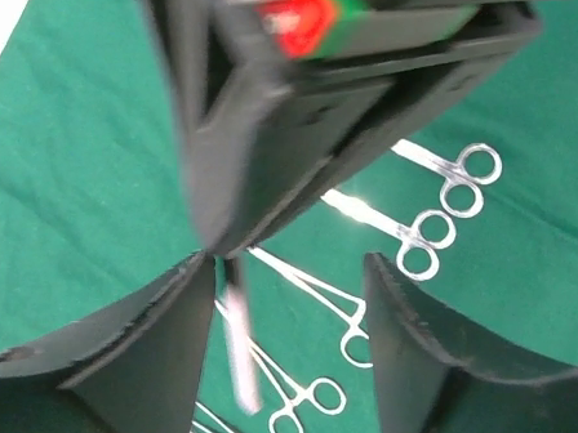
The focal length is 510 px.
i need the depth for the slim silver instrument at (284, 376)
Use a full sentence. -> The distance from the camera to the slim silver instrument at (284, 376) is 15.4 in.
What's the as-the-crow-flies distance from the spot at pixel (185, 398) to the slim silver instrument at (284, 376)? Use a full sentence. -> The straight-line distance between the spot at pixel (185, 398) and the slim silver instrument at (284, 376) is 11.4 in.
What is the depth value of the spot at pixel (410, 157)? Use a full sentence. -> The camera sees the spot at pixel (410, 157) at a depth of 14.5 in.
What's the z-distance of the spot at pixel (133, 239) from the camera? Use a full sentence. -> In this image, the depth of the spot at pixel (133, 239) is roughly 16.8 in.
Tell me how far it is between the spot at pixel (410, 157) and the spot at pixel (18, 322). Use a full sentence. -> Taking depth into account, the spot at pixel (410, 157) and the spot at pixel (18, 322) are 14.3 in apart.
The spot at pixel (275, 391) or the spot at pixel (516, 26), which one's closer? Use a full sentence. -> In the depth comparison of the spot at pixel (516, 26) and the spot at pixel (275, 391), the closer one is the spot at pixel (516, 26).
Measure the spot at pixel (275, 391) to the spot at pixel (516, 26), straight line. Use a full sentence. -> From the spot at pixel (275, 391) to the spot at pixel (516, 26) it is 14.1 in.
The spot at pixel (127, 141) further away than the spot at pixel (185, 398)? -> Yes.
